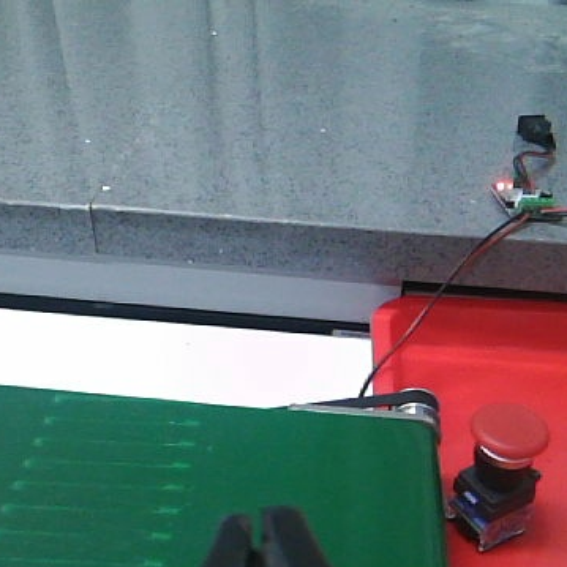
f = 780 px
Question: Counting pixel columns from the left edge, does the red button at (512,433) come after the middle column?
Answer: yes

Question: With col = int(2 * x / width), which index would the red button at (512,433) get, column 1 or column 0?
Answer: column 1

